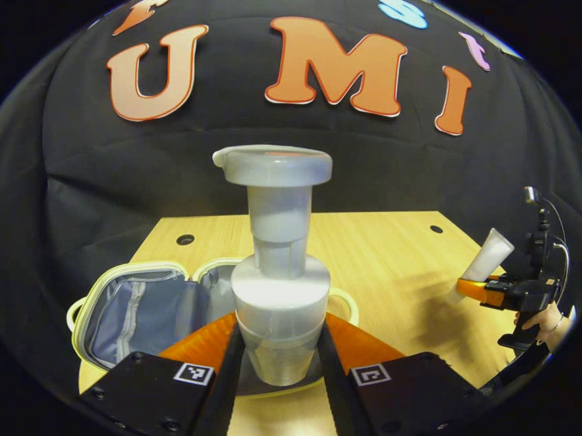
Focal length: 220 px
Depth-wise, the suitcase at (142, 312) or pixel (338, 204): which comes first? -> the suitcase at (142, 312)
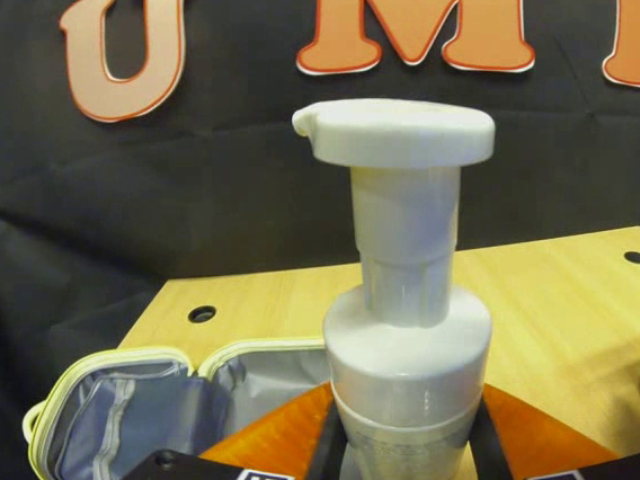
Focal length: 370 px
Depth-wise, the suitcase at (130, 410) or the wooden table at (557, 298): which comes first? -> the suitcase
